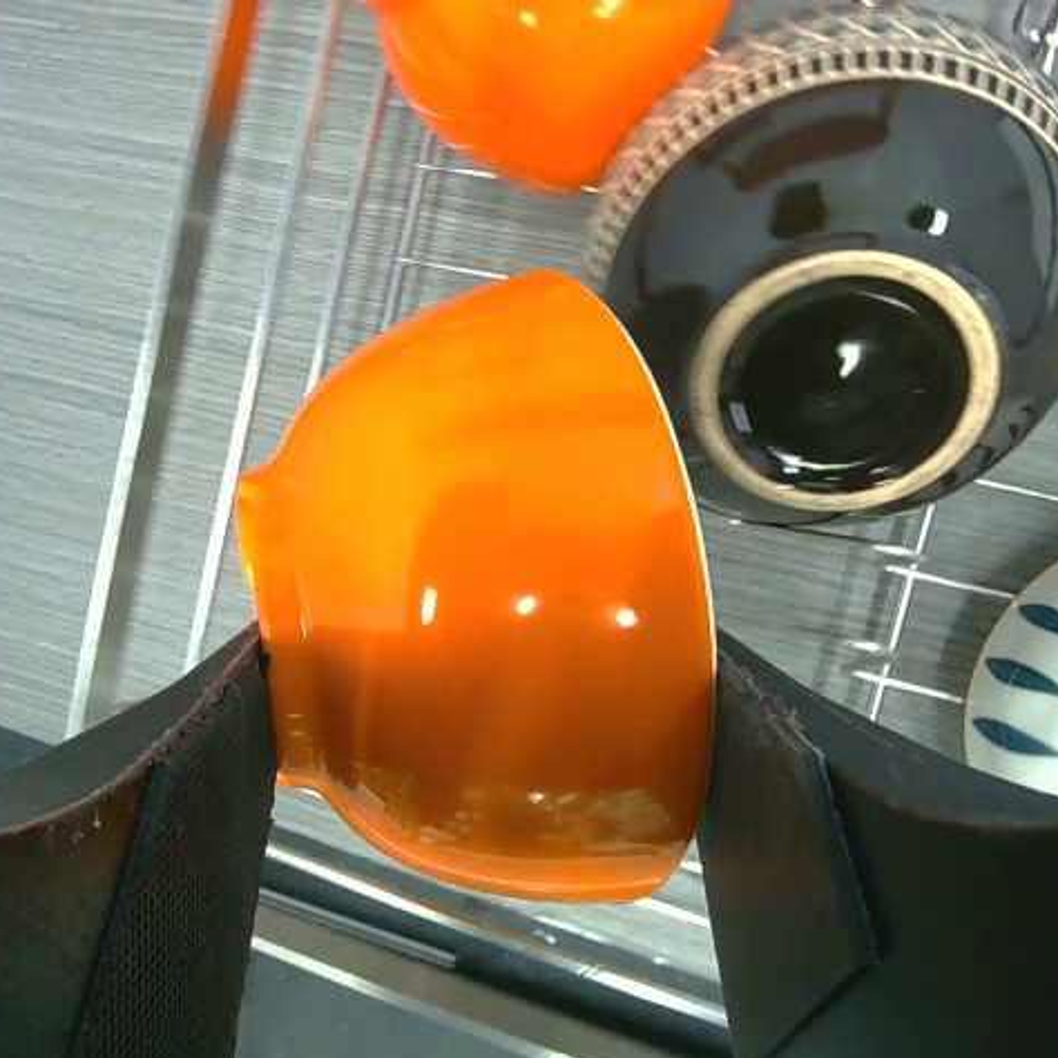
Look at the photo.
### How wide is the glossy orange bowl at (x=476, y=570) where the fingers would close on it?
64 mm

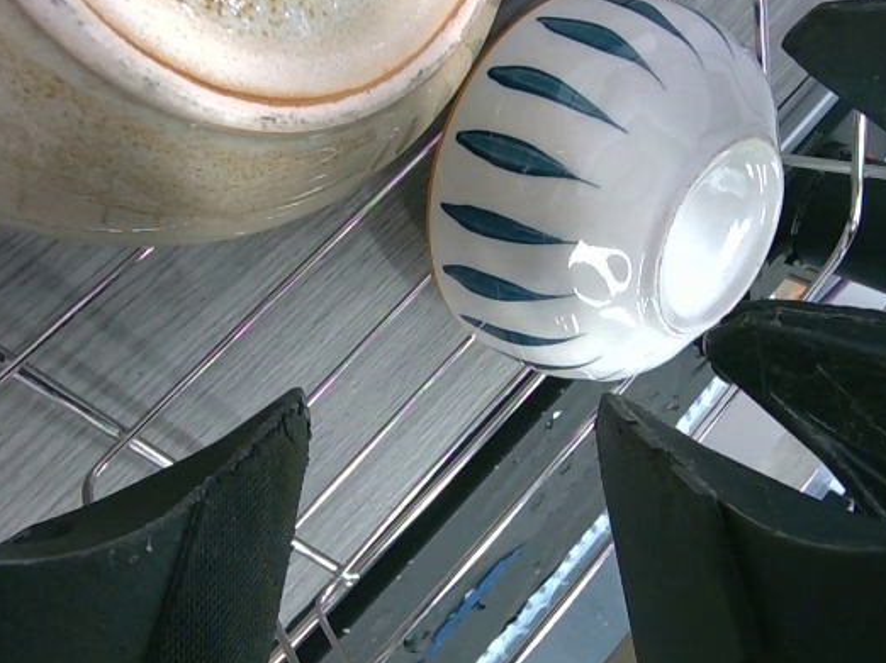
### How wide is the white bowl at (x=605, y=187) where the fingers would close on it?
92 mm

